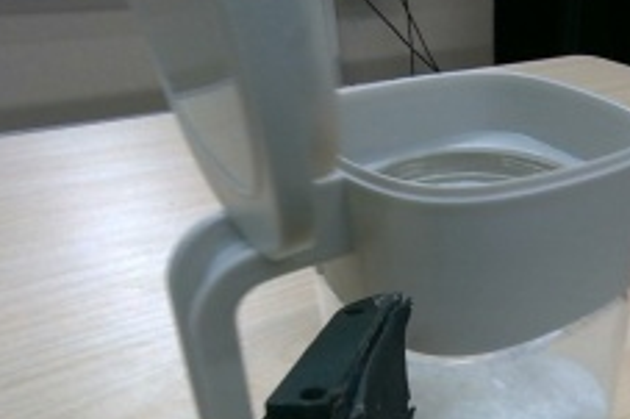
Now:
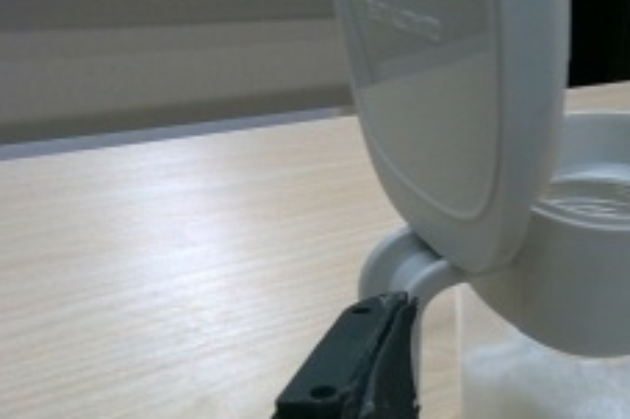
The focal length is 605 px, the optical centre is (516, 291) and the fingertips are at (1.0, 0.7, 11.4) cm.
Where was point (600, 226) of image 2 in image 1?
[438, 198]
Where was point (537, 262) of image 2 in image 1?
[372, 246]
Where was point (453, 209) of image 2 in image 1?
[243, 187]
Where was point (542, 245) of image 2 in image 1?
[376, 225]
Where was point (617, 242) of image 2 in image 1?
[464, 217]
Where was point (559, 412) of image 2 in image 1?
out of view
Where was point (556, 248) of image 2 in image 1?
[393, 229]
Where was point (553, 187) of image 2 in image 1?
[428, 160]
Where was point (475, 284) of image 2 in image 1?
[325, 276]
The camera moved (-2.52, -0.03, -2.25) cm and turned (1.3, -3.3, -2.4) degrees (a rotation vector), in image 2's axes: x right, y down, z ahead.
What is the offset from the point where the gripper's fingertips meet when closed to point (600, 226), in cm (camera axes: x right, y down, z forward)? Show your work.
In image 1: (438, 198)
Lens distortion: small
Corrected for the turn = (438, 198) rotated by (-1.3, 3.3, 2.4) degrees = (477, 210)
Parallax in x = 477 - 600 = -123 px
Pixels from centre = 477 - 516 = -39 px
Depth = (focal length * move right - pixels from centre * move ahead) / parallax = (605 * (-2.52) - (-39) * (-2.25)) / (-123) = (-1524.6 - 87.75) / (-123) = -1612.35 / (-123) = 13.1 cm
Right of the camera = (x - centre x) * depth / focal length = (600 - 516) * 13.1 / 605 = 1.8 cm
Down from the camera = (y - centre y) * depth / focal length = (226 - 291) * 13.1 / 605 = -1.4 cm
From the fingertips = (right, down, depth) - fingertips = (1.8, -1.4, 13.1) - (1.0, 0.7, 11.4) = (0.8, -2.1, 1.7) cm
Between the fingers? no
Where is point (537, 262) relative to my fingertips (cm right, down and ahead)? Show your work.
In image 1: (372, 246)
Lens distortion: small
Corrected for the turn = (372, 246) rotated by (-1.3, 3.3, 2.4) degrees = (410, 255)
Parallax in x = 410 - 537 = -127 px
Pixels from centre = 410 - 516 = -106 px
Depth = (focal length * move right - pixels from centre * move ahead) / parallax = (605 * (-2.52) - (-106) * (-2.25)) / (-127) = (-1524.6 - 238.5) / (-127) = -1763.1 / (-127) = 13.9 cm
Right of the camera = (x - centre x) * depth / focal length = (537 - 516) * 13.9 / 605 = 0.5 cm
Down from the camera = (y - centre y) * depth / focal length = (262 - 291) * 13.9 / 605 = -0.7 cm
From the fingertips = (right, down, depth) - fingertips = (0.5, -0.7, 13.9) - (1.0, 0.7, 11.4) = (-0.5, -1.4, 2.5) cm
Between the fingers? no
